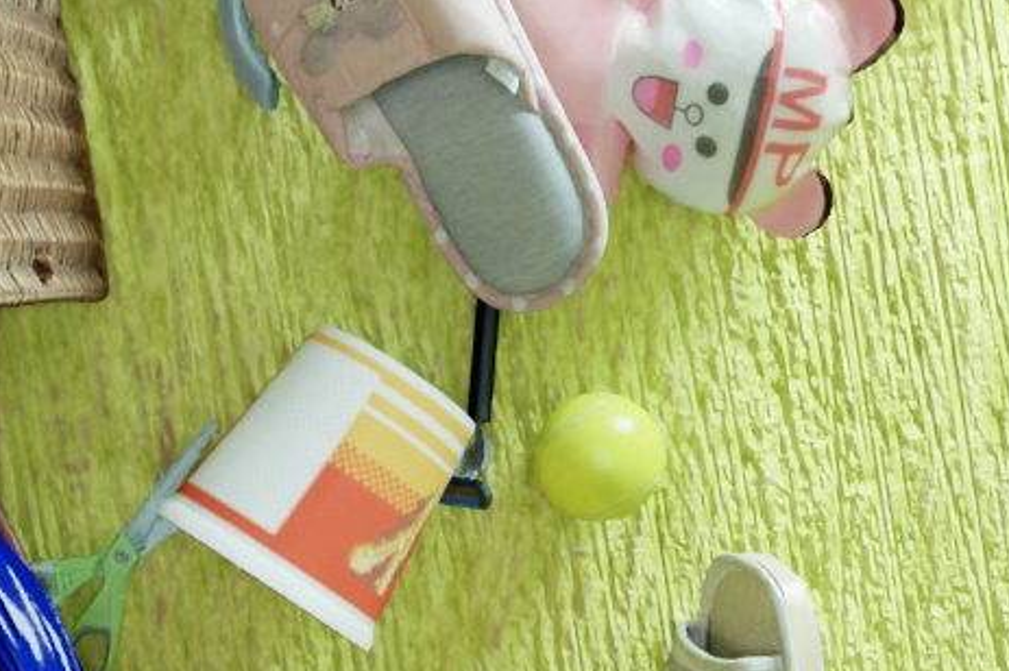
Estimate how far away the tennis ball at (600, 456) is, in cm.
100.4
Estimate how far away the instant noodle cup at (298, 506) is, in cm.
98.2
